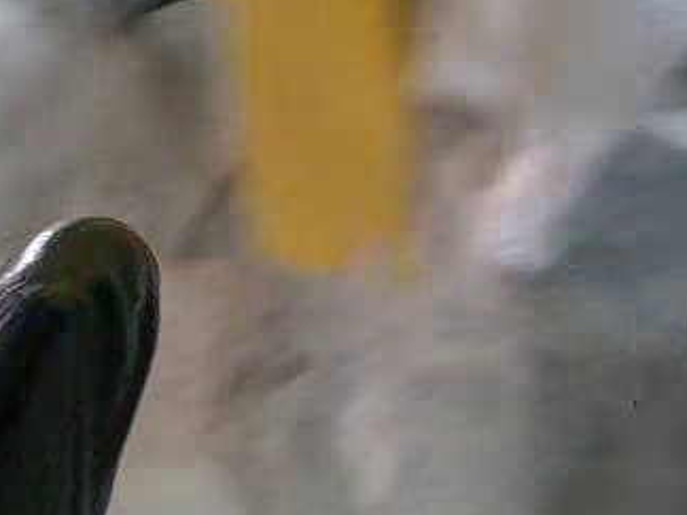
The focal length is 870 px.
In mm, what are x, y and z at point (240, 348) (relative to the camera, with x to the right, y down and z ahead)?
(-103, 93, 881)

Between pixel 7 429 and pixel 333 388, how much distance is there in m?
0.800

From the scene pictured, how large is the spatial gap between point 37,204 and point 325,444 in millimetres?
426

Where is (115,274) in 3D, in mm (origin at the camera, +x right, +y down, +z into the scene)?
(-23, 2, 88)

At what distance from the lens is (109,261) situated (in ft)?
0.287

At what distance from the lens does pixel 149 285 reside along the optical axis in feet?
0.334

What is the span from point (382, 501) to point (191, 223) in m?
0.361

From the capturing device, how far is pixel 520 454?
82.4 centimetres

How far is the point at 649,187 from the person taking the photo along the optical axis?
94.0 centimetres

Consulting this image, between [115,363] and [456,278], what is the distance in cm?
82.6

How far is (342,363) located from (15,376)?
0.806m

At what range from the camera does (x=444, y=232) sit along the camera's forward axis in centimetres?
92.9

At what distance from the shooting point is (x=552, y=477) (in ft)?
2.674

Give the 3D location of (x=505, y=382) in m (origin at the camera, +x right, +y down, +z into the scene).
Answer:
(0.161, 0.124, 0.850)

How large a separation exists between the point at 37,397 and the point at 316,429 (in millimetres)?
788

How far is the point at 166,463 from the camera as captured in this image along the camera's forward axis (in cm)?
83.9

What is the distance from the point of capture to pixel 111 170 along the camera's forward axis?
992 millimetres

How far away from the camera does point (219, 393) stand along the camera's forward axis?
86.3 cm
